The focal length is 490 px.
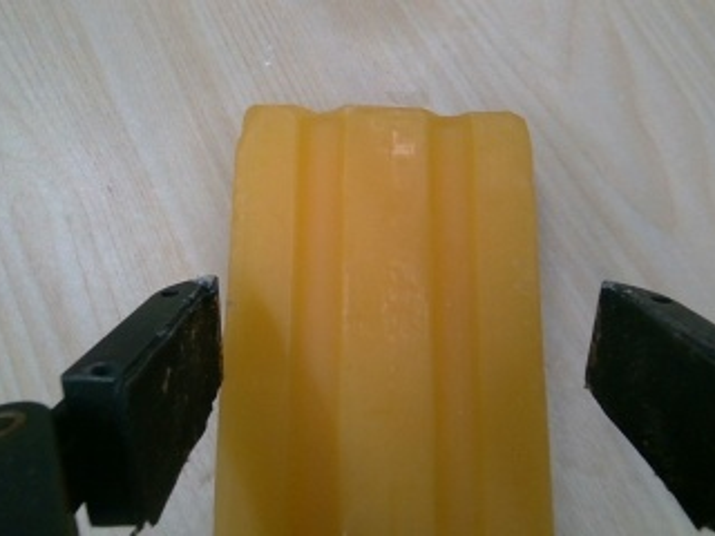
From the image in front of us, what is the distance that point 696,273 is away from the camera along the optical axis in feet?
0.489

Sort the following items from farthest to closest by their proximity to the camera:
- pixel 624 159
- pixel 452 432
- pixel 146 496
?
1. pixel 624 159
2. pixel 452 432
3. pixel 146 496

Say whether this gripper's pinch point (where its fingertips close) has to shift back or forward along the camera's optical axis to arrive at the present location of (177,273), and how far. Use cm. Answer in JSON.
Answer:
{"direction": "forward", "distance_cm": 2.7}

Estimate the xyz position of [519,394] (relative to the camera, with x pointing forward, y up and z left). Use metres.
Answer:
(0.107, -0.028, -0.036)

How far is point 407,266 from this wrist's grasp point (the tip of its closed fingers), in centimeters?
0.7

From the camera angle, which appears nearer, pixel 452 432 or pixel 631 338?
pixel 631 338

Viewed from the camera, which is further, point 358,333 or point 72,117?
point 72,117

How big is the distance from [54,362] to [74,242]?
0.034 metres

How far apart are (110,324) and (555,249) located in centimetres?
13.2

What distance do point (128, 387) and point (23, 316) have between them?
3.82 inches

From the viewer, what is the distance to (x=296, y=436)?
0.346ft

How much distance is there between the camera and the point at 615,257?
0.486 feet

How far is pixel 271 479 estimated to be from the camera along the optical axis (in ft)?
0.342

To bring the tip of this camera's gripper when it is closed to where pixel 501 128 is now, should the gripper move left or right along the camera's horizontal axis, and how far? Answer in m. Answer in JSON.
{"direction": "right", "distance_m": 0.027}

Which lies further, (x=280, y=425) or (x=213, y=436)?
(x=213, y=436)

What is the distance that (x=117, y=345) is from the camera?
0.069m

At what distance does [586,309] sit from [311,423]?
90mm

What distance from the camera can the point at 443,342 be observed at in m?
0.109

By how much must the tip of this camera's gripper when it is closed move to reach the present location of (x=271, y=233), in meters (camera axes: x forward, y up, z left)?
(0.000, 0.014, 0.029)

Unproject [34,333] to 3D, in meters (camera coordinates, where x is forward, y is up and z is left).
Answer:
(0.134, -0.018, 0.090)

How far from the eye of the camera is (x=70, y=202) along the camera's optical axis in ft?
0.463

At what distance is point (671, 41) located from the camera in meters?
0.161

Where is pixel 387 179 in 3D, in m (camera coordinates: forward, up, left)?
(0.116, 0.021, -0.007)

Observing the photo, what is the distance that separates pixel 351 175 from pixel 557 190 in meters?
0.072

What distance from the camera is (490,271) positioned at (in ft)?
0.367

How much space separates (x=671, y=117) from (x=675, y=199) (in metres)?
0.028

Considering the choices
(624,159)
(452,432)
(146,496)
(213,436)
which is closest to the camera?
(146,496)
